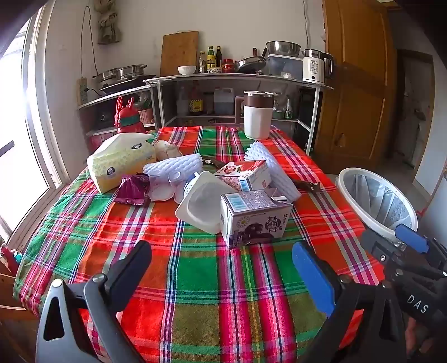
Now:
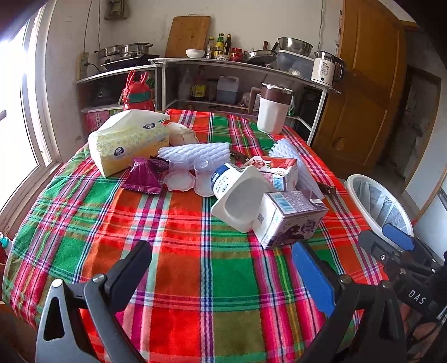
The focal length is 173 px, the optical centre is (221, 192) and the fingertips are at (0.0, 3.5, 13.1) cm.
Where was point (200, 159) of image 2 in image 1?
[175, 171]
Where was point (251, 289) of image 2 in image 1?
[212, 285]
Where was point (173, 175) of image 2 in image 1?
[157, 187]
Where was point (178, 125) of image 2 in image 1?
[164, 143]
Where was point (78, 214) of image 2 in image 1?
[78, 224]
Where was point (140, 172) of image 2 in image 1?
[127, 187]
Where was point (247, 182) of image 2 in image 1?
[204, 186]
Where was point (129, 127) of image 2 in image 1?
[119, 149]
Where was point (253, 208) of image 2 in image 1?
[216, 210]
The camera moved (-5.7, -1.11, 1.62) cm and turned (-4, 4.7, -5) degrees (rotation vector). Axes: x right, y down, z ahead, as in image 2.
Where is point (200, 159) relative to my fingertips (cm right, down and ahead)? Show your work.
Same point in image 1: (175, 171)
Lens distortion: small
Corrected for the turn = (175, 171) rotated by (4, -4.7, 5) degrees = (161, 153)
Disparity in x = 161 - 200 = -39 px
Pixels from centre = 161 - 221 = -60 px
Depth = (focal length · move right - pixels from centre · move ahead) / disparity = (173 · (-5.7) - (-60) · 1.62) / (-39) = (-986.1 - (-97.2)) / (-39) = -888.9 / (-39) = 22.8 cm
Right of the camera = (x - centre x) · depth / focal length = (200 - 221) · 22.8 / 173 = -2.8 cm
Down from the camera = (y - centre y) · depth / focal length = (159 - 192) · 22.8 / 173 = -4.3 cm
From the fingertips = (right, down, depth) - fingertips = (-2.8, -4.3, 22.8) - (0.0, 3.5, 13.1) = (-2.8, -7.8, 9.7) cm
If I closed now, would that point be between the fingertips? no
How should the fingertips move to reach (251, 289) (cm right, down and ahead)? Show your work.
Same point in image 1: (212, 285)
Lens distortion: too large to triangulate
Estimated depth ≈ 14.1 cm
Right of the camera ≈ 2.9 cm
Down from the camera ≈ 9.1 cm
From the fingertips = (right, down, depth) - fingertips = (2.9, 9.1, 14.1) - (0.0, 3.5, 13.1) = (2.9, 5.6, 1.0) cm
If I closed now, would that point be between the fingertips? no
